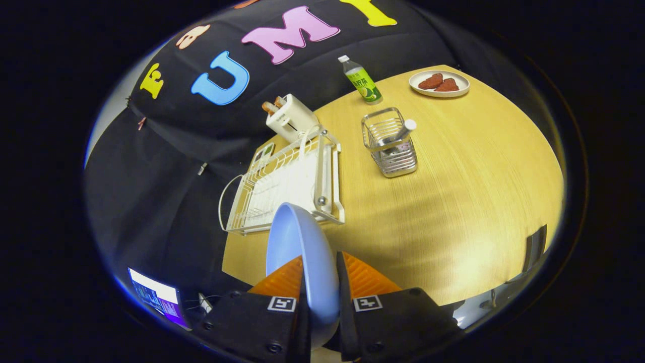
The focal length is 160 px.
Check if the white dish rack near [282, 186] is closer to camera than the wooden table near [453, 201]. Answer in JSON.
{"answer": false}

Can you measure the white dish rack near [282, 186] to the wooden table near [453, 201]? Answer in centimetres. Answer in JSON.
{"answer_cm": 43.4}

I want to know how far the green-labelled bottle near [362, 80] is from the camera. Answer in centimetres. Answer in JSON.
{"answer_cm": 36.1}

Find the depth of the spot at pixel [414, 160]. Answer in centimetres. Answer in JSON.
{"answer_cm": 23.7}

